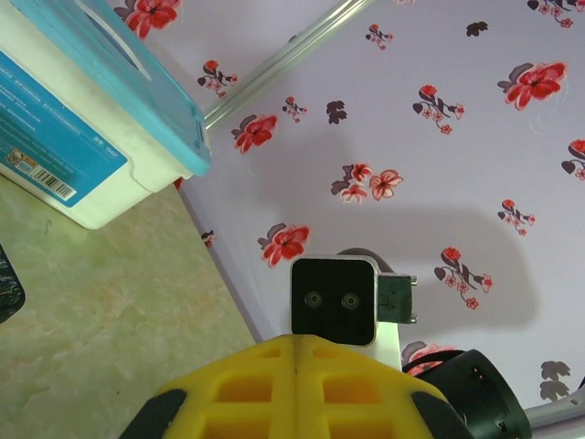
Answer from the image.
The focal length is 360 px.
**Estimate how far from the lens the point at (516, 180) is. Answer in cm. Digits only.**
66.8

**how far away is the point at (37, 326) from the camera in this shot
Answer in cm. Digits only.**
32.4

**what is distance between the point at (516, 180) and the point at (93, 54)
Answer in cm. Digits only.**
69.8

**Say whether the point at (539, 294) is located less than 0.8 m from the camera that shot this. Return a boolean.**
true

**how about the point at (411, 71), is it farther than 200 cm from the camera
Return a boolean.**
false

